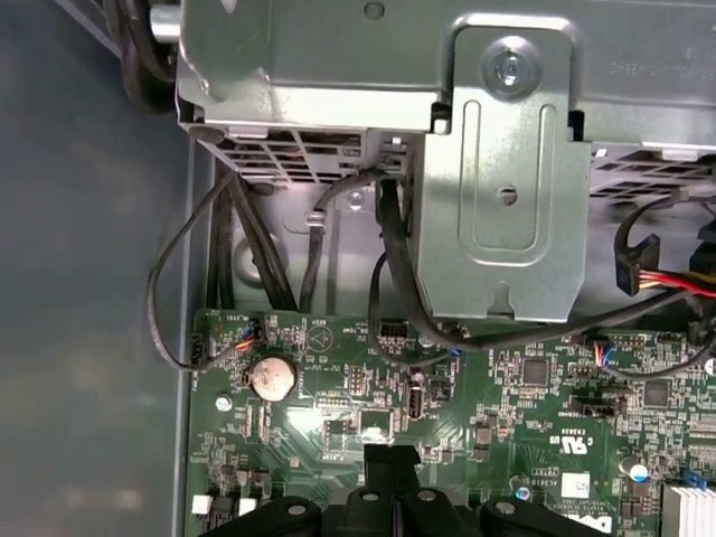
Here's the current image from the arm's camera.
| lens-to-pixel (x=182, y=520) distance | 21 centimetres |
| pixel (x=650, y=368) depth value | 21 centimetres |
| pixel (x=179, y=355) z-depth | 20 centimetres |
| pixel (x=179, y=355) to pixel (x=650, y=368) straight line | 22 centimetres |
| distance pixel (x=182, y=520) to pixel (x=71, y=54) | 20 centimetres |
| depth reading for pixel (x=118, y=109) | 14 centimetres |
